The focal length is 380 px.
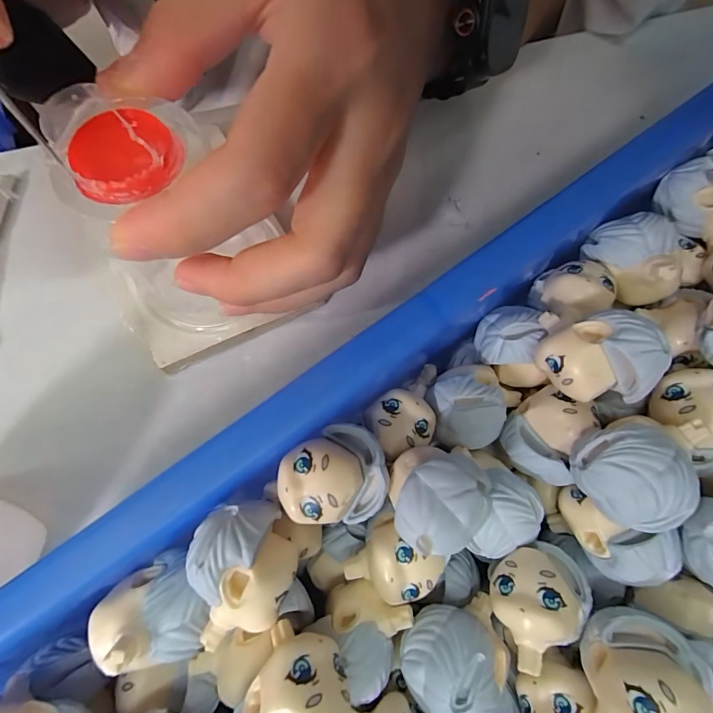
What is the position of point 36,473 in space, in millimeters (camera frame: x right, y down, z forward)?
(-122, 44, 144)

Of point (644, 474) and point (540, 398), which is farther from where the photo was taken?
point (540, 398)

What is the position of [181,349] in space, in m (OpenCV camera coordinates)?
(-0.068, -0.003, 0.147)

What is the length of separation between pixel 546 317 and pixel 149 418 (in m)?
0.146

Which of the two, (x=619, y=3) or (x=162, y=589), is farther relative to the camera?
(x=619, y=3)

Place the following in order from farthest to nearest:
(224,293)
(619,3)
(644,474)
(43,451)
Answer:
(619,3), (43,451), (224,293), (644,474)

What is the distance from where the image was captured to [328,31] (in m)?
0.083

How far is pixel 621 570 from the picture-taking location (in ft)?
0.309

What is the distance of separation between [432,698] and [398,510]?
0.143 feet

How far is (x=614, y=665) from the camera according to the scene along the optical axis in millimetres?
82

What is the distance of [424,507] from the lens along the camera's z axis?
83mm

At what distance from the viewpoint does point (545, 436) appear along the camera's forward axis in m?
0.105

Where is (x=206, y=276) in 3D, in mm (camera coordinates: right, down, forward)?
(-42, -23, 107)

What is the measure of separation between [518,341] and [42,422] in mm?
177

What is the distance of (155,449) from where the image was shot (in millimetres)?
147

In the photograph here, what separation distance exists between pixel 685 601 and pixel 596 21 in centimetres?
25.8

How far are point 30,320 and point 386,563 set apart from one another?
170 millimetres

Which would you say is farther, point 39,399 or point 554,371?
point 39,399

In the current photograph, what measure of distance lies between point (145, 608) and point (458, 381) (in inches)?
3.70

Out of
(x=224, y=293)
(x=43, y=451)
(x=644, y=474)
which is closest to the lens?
(x=644, y=474)

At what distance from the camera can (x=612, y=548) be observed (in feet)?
0.311

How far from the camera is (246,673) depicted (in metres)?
0.087

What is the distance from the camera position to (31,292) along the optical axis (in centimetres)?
16.1
